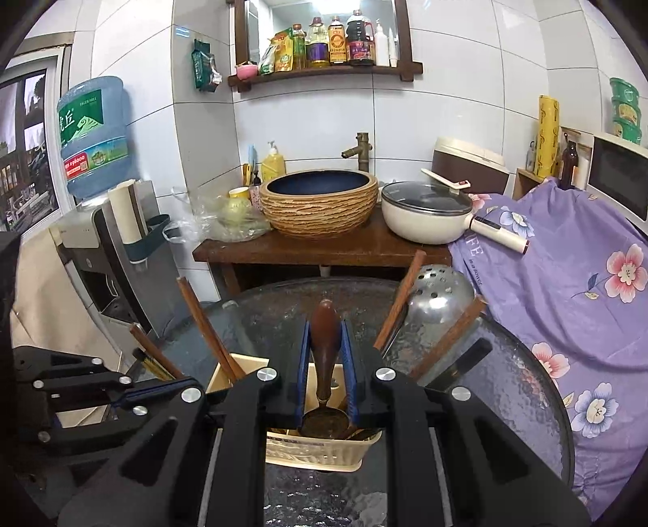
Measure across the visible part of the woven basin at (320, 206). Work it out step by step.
Real size ~ 34.9 cm
Edges: (260, 203), (375, 203)
Size in the image = 375 - 260 = 115 px
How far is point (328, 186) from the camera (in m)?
0.932
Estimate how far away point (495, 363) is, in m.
0.331
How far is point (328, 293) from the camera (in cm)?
53.7
